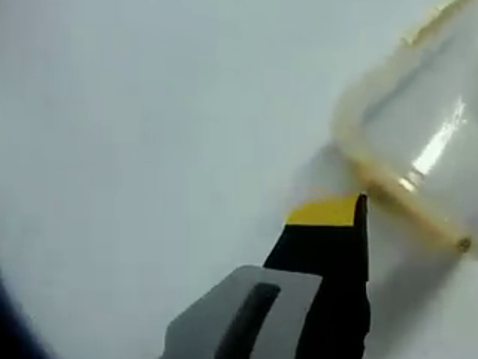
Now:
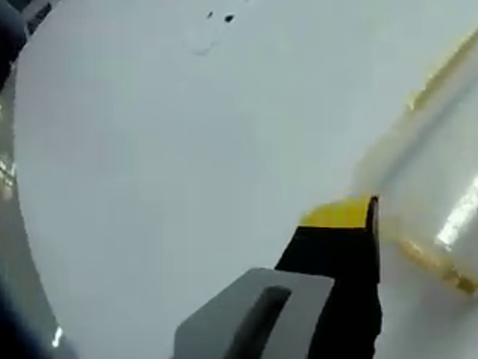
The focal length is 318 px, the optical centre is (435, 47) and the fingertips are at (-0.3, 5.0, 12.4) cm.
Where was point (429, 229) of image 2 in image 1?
[409, 178]
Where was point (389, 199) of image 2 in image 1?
[367, 144]
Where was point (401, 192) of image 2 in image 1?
[380, 135]
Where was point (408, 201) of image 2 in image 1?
[388, 146]
